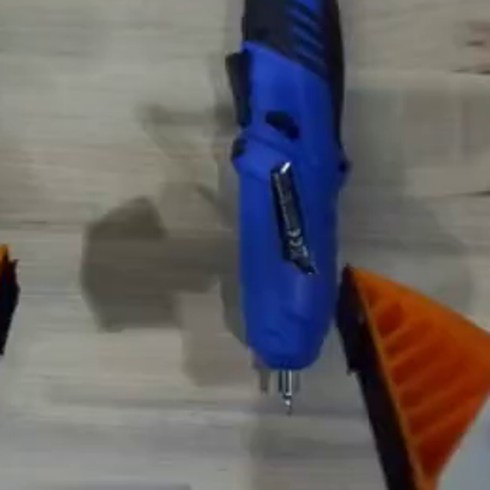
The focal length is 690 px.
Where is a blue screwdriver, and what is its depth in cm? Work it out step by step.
Pixel: (286, 154)
Opposite edges: (235, 168), (346, 162)
Size in the image = √((346 − 235)² + (168 − 162)²) = 111 px
True size ≈ 5.2 cm
Depth = focal length × true size ÷ size in the image = 690 × 5.2 ÷ 111 = 32.3 cm
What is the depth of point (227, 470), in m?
0.370
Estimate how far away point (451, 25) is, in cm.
34.9
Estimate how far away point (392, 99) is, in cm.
35.3
